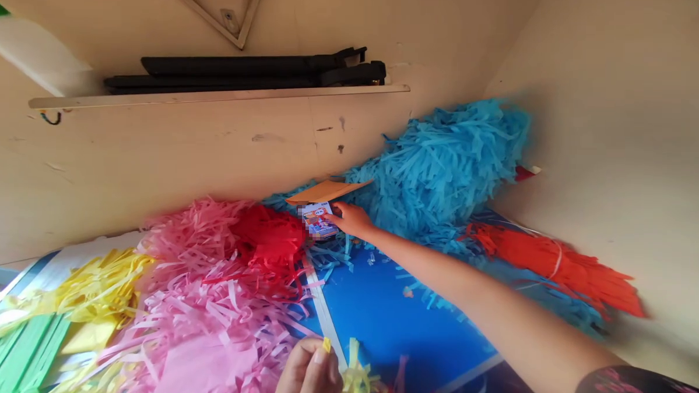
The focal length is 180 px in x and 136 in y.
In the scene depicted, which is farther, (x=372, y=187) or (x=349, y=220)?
(x=372, y=187)

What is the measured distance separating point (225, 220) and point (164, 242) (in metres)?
0.12

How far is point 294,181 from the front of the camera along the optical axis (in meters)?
0.56

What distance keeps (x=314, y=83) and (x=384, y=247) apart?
415 millimetres

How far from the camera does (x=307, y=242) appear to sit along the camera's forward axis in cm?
46.4

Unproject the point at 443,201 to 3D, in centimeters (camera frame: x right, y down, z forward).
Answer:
(22.9, 1.6, 45.0)

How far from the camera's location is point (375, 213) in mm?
457

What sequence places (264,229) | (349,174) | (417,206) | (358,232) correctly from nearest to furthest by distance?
(358,232) → (417,206) → (264,229) → (349,174)

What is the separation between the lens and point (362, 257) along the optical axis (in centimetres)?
45.1

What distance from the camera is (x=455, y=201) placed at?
1.503ft

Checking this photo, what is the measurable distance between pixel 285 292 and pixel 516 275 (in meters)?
0.51

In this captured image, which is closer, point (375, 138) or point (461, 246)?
point (461, 246)

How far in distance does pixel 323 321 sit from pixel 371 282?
130mm

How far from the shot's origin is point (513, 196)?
0.53 metres

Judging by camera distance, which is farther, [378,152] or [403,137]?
[378,152]

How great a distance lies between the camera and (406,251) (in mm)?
354

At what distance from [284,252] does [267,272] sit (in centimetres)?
6.5

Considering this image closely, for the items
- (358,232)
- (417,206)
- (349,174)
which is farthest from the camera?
(349,174)

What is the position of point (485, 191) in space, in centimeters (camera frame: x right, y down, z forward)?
(34.5, -1.7, 46.6)

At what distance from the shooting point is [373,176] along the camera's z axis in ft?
1.61

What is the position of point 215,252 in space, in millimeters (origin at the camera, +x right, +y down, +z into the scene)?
(-317, 177, 435)

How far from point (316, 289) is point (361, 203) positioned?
28.0 centimetres

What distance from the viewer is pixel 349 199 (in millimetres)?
504
